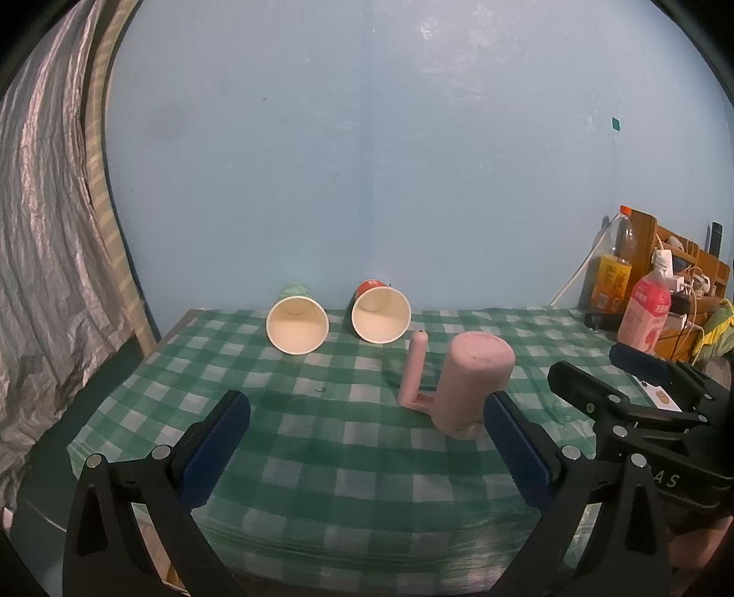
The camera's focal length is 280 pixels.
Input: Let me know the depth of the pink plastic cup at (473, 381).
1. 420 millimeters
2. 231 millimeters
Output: 2
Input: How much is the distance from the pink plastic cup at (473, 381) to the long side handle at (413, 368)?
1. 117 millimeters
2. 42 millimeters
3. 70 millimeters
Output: 3
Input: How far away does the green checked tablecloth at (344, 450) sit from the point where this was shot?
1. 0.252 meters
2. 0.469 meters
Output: 1
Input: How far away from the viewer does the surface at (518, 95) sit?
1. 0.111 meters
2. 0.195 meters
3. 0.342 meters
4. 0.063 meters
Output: 3
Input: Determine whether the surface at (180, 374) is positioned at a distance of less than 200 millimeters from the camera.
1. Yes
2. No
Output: 2
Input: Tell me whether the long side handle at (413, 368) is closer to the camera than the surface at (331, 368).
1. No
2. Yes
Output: 2
